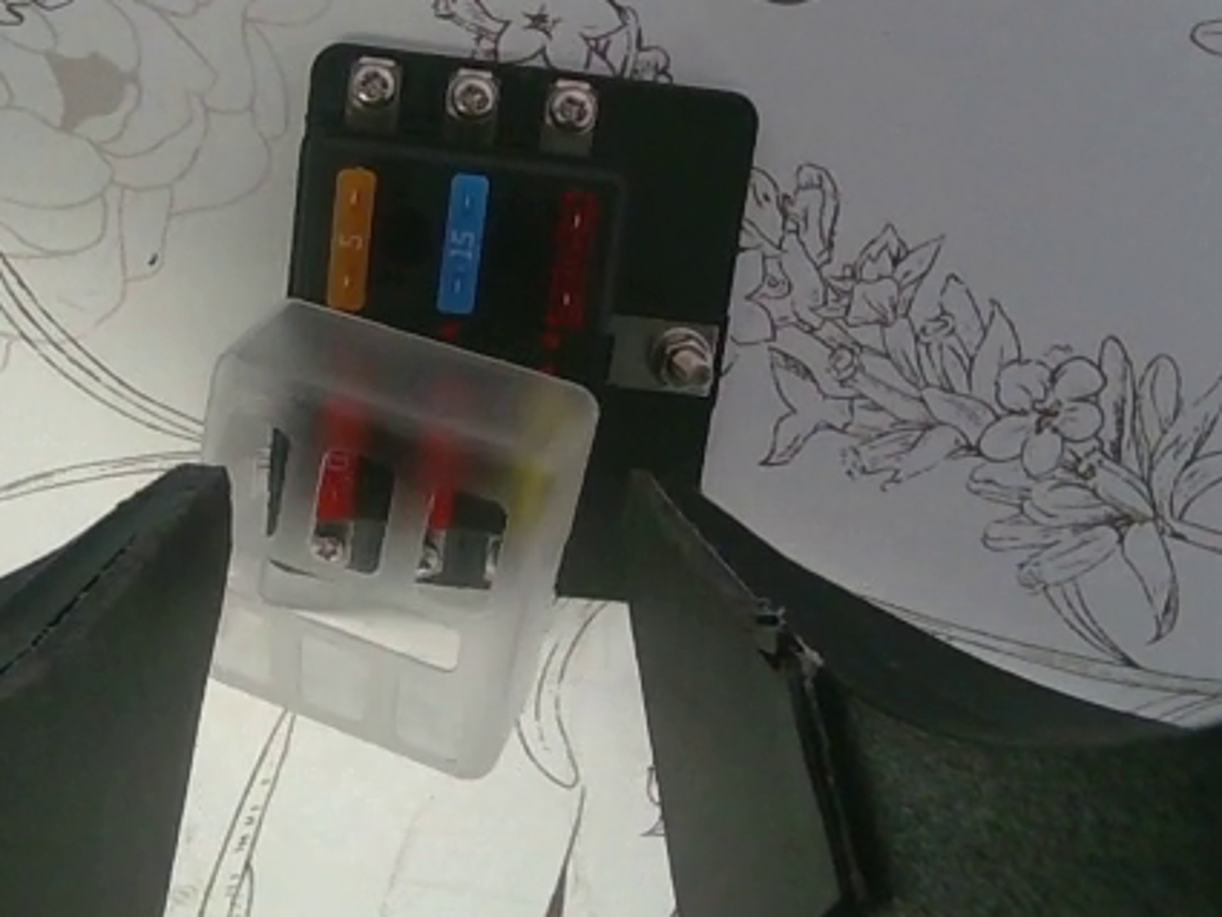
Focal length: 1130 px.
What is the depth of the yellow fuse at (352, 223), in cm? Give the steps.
Physical span ≈ 2.1 cm
Opposite edges: (345, 311), (357, 168)
Span in the image = √((357 − 345)² + (311 − 168)²) = 144 px
Distance from the camera = focal length × physical span ÷ span in the image = 1130 × 2.1 ÷ 144 = 16.5 cm
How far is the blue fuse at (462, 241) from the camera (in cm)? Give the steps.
Physical span ≈ 2.1 cm
Opposite edges: (454, 315), (471, 175)
Span in the image = √((471 − 454)² + (315 − 175)²) = 141 px
Distance from the camera = focal length × physical span ÷ span in the image = 1130 × 2.1 ÷ 141 = 16.8 cm
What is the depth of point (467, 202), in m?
0.166
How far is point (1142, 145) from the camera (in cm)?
18.6
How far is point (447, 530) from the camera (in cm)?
15.9
